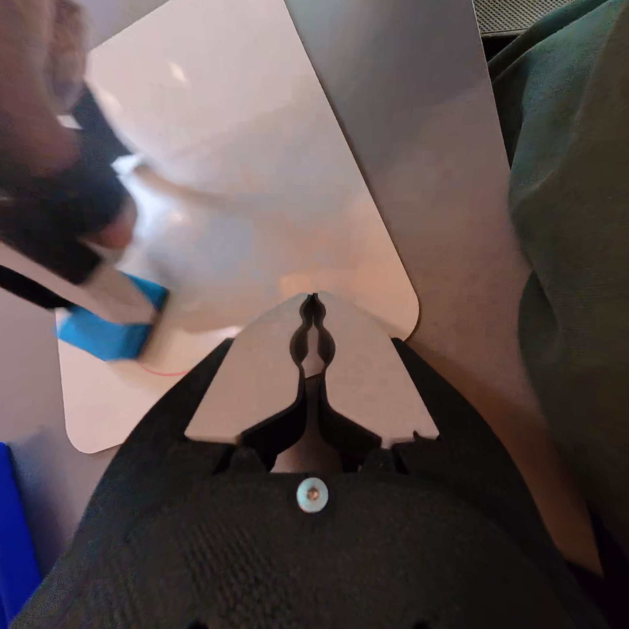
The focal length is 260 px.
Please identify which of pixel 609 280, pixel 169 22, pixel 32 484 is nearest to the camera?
pixel 609 280

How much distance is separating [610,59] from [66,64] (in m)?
0.20

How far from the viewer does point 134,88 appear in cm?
21.0

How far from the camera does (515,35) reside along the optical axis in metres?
0.23

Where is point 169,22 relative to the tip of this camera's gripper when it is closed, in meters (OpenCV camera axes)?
(-0.117, -0.228, 0.070)

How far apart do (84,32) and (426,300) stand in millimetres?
185

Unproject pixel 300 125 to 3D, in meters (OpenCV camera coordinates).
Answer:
(-0.009, -0.121, 0.170)

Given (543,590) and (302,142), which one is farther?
(302,142)

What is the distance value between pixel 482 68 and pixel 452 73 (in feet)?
0.05

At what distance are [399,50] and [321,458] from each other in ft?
0.80

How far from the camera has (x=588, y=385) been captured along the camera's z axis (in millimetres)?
91

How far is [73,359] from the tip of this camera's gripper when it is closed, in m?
0.17

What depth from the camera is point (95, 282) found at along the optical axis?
10.8 centimetres

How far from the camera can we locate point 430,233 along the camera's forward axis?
5.55 inches

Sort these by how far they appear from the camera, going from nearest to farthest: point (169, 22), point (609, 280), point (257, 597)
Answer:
point (257, 597)
point (609, 280)
point (169, 22)

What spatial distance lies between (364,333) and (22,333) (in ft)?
0.83

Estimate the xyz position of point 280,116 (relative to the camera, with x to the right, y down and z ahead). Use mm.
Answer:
(-22, -131, 175)

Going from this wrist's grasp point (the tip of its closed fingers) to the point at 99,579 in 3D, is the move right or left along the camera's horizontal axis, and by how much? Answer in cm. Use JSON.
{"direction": "left", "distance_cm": 3.2}

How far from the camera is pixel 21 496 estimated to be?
172 millimetres

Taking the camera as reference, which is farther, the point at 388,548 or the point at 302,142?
the point at 302,142

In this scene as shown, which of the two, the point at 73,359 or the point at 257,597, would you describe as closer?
the point at 257,597

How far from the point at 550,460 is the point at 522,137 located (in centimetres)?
15.0

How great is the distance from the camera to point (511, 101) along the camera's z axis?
0.465ft

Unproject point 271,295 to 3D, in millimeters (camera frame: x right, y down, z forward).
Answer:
(-25, -11, 155)

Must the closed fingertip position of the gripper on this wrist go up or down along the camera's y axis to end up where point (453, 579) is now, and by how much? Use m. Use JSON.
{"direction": "down", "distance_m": 0.049}

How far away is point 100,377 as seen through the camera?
17.3cm

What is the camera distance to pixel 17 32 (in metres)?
0.07
